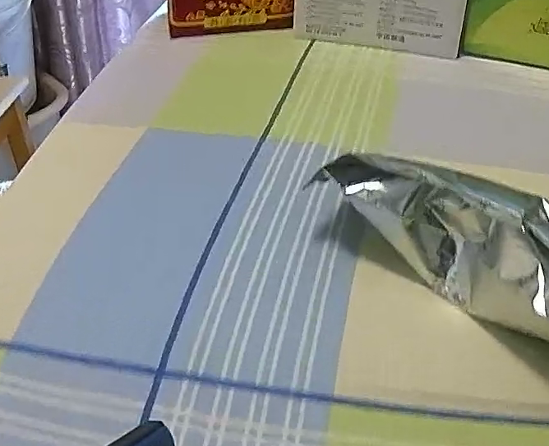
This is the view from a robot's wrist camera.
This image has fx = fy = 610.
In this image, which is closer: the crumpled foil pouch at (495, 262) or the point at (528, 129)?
the crumpled foil pouch at (495, 262)
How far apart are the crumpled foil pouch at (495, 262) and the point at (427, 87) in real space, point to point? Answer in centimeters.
21.4 centimeters
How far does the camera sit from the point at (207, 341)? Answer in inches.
10.2 inches
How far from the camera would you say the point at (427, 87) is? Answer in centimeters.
42.2 centimeters
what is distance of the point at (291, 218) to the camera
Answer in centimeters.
31.8 centimeters
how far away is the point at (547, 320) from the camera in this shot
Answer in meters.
0.222 meters
